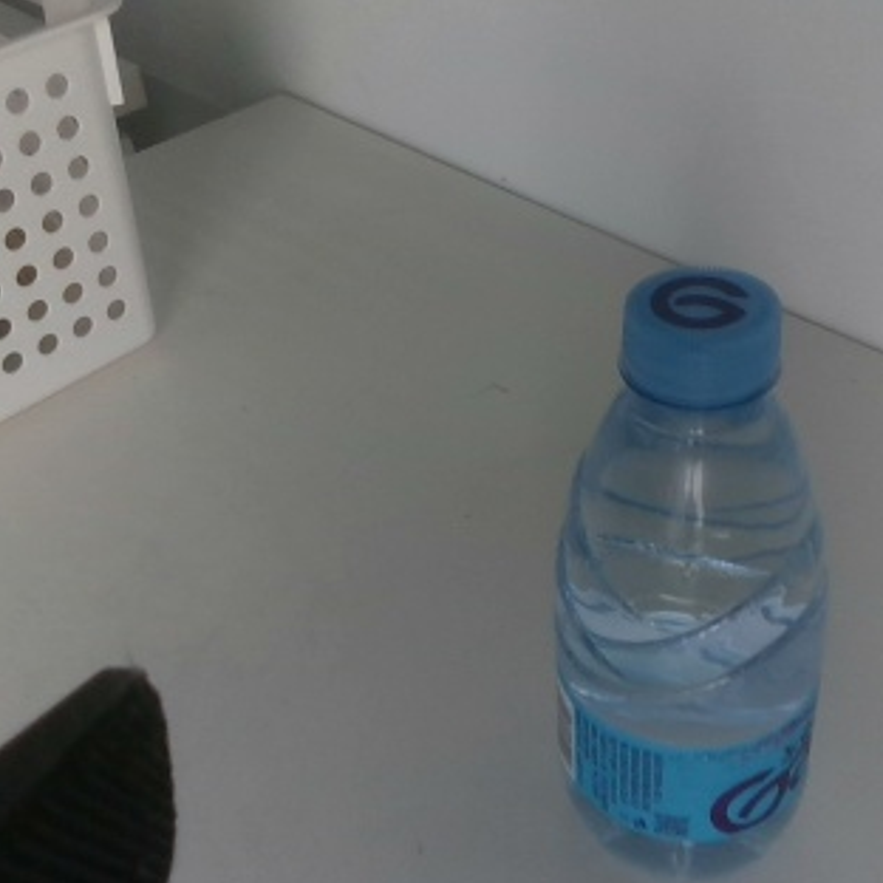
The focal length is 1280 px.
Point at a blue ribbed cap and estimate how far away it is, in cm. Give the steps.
Pixel: (700, 324)
Opposite edges: (624, 339), (779, 339)
Size in the image = 779 - 624 = 155 px
True size ~ 3.0 cm
Depth = focal length * true size / size in the image = 1280 * 3.0 / 155 = 24.8 cm
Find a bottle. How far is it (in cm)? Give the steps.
Pixel: (694, 578)
Opposite edges: (558, 570), (824, 570)
Size in the image = 824 - 558 = 266 px
True size ~ 5.8 cm
Depth = focal length * true size / size in the image = 1280 * 5.8 / 266 = 27.9 cm
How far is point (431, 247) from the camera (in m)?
0.592
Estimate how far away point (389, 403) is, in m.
0.502
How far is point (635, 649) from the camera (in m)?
0.282
